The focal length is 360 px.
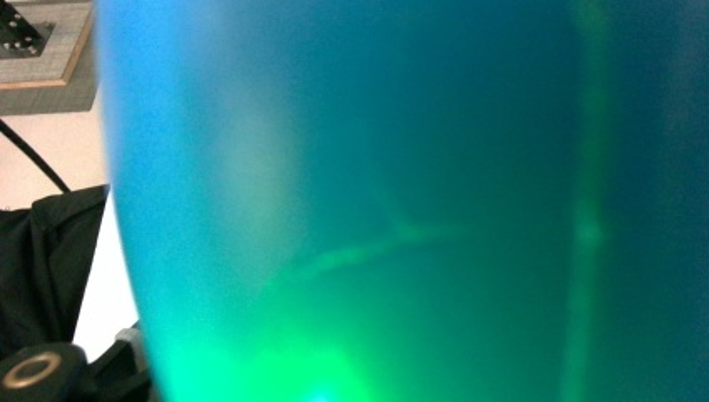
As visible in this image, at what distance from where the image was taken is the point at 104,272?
0.229m

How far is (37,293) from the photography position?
334mm

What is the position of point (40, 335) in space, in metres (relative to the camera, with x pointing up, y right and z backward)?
(-0.117, -0.273, -0.315)

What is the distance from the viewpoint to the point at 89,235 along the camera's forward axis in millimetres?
375

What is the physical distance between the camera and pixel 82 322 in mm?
215

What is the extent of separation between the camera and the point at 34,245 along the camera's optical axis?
0.357m

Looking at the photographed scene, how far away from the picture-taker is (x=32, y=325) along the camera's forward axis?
12.50 inches

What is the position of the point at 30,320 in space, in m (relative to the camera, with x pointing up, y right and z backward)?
(-0.105, -0.285, -0.319)

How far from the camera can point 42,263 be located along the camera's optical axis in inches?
13.71

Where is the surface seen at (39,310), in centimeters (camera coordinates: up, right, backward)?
(-9.9, -28.5, -32.7)

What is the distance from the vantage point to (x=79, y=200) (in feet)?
1.337

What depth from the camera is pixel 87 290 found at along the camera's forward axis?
0.224 metres
